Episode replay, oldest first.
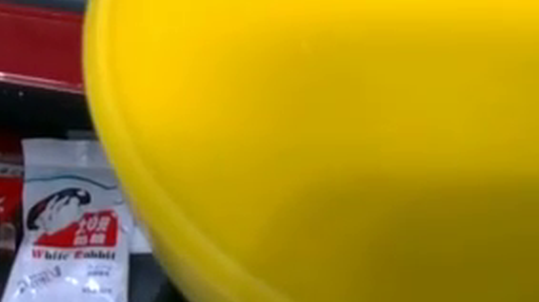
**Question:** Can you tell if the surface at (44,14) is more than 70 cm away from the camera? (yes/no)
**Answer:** No

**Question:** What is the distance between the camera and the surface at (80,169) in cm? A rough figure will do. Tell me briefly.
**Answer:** Close to 73 cm.

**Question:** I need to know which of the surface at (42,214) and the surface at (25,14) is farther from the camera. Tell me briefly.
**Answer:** My answer is the surface at (42,214).

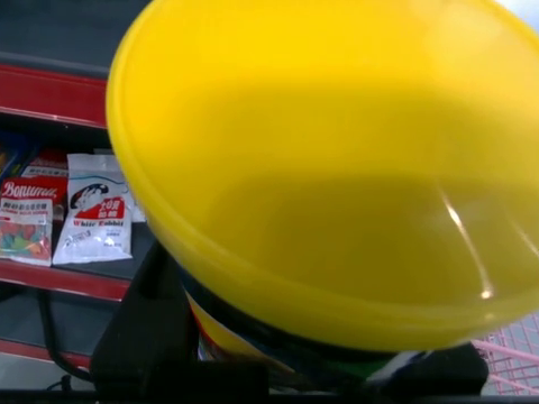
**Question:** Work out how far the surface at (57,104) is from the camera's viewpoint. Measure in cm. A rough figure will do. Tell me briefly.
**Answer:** Maybe 30 cm.

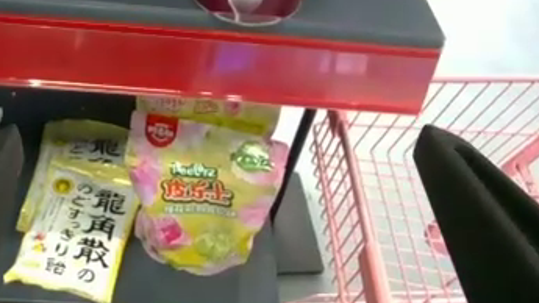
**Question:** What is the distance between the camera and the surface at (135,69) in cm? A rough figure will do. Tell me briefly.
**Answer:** About 29 cm from the camera.

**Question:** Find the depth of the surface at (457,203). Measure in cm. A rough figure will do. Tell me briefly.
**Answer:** About 12 cm from the camera.

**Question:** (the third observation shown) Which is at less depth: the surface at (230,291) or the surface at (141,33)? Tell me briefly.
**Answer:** Pretty sure it's the surface at (141,33).

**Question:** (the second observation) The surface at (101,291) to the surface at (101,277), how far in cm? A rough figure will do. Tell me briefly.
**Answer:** It comes to 3 cm.

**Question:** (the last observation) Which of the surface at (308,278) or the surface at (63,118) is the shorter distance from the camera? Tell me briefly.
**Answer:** The surface at (63,118), it seems.

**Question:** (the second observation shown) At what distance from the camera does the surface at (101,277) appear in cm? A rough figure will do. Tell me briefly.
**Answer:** About 62 cm from the camera.

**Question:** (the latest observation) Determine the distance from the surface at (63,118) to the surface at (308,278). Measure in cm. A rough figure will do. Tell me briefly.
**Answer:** Around 73 cm.

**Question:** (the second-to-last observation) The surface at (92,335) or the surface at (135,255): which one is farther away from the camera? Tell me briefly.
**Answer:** The surface at (92,335), I'd say.

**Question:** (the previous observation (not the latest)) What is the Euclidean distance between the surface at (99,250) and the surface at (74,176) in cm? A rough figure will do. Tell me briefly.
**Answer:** About 16 cm.

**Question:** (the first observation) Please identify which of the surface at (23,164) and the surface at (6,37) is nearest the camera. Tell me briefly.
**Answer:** The surface at (6,37) is in front.

